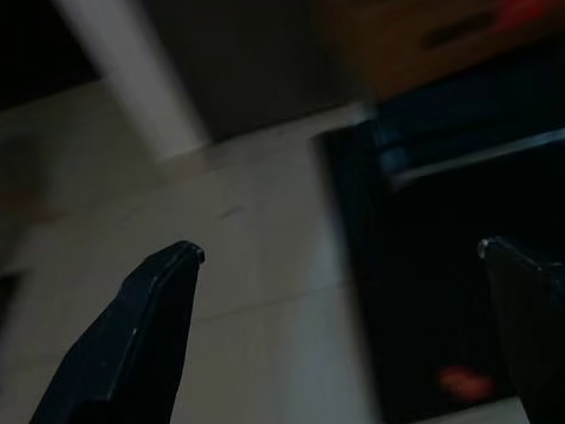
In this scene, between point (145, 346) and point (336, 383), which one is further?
point (336, 383)

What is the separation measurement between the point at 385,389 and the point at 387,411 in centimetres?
3.9

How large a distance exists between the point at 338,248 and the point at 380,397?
357 mm

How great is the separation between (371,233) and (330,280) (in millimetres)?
153

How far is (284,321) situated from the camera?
1.045m

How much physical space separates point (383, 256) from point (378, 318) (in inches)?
6.00

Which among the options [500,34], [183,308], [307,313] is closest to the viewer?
[183,308]

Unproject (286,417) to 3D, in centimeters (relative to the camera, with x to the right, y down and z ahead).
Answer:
(0.9, 38.3, 91.3)

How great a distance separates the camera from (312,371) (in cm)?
95.0

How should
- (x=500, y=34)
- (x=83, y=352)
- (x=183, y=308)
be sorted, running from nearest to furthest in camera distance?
(x=83, y=352), (x=183, y=308), (x=500, y=34)

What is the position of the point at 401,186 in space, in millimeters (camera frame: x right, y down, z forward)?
(299, -66, 1195)

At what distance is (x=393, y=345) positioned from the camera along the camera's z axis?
0.919 m

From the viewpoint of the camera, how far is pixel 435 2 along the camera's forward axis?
731mm

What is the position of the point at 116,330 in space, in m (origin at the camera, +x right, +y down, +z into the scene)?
(-0.025, 0.018, 0.076)

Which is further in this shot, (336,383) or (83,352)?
(336,383)

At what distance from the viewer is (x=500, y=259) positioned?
4.01 inches

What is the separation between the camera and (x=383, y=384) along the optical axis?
2.889 feet

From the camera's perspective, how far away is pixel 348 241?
44.32 inches

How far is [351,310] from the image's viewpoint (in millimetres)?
1005

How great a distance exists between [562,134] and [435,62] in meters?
0.554

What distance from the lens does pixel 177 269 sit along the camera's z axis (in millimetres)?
94

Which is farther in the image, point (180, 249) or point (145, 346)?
point (180, 249)

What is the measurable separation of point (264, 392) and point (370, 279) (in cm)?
31.6
